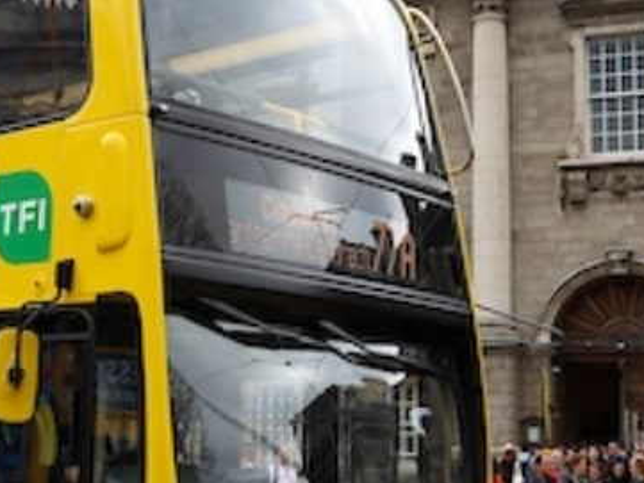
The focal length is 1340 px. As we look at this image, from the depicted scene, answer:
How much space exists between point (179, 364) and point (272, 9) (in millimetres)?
1934

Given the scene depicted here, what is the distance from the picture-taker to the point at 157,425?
5047mm

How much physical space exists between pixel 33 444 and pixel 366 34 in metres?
2.75

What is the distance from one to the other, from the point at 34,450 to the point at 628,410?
28151 mm

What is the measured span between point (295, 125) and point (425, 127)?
3.66 feet

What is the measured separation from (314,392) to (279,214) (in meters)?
0.78

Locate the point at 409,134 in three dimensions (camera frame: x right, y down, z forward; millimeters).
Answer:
(423, -529, 6840)

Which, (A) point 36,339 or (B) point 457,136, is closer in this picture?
(A) point 36,339

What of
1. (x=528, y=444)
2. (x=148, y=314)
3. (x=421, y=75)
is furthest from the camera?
(x=528, y=444)

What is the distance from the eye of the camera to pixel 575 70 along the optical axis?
33601 mm

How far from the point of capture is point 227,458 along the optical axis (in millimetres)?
5281

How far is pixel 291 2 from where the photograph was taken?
643 cm

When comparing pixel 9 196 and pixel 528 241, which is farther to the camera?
pixel 528 241

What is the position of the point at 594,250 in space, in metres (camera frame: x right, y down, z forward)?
(6.36, 0.25, 32.77)

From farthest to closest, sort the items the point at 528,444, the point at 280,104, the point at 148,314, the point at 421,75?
1. the point at 528,444
2. the point at 421,75
3. the point at 280,104
4. the point at 148,314

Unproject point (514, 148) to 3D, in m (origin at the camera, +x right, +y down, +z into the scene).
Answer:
(4.61, -2.22, 33.74)

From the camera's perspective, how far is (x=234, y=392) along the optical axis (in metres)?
5.38

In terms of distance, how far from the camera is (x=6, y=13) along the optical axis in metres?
6.18

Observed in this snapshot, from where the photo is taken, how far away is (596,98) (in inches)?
1324

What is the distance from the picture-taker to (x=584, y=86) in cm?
3357

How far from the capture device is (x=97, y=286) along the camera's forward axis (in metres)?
5.29

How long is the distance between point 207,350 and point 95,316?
0.47 m

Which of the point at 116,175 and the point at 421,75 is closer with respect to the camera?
the point at 116,175
